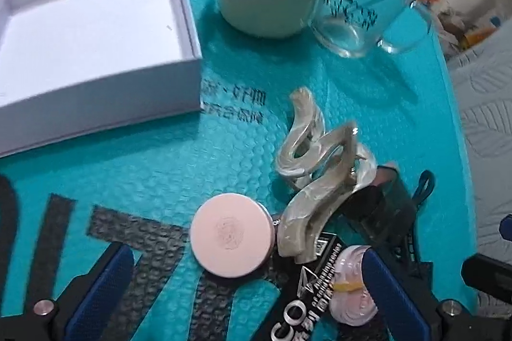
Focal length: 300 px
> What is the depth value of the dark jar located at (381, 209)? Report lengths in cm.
About 18.5 cm.
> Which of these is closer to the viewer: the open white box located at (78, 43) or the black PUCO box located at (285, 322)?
The black PUCO box, I think.
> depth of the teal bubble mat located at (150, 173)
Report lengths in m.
0.206 m or so.
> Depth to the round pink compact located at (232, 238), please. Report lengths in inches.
It's roughly 6.6 in from the lens.
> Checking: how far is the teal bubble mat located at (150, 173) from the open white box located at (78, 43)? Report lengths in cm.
Close to 16.4 cm.
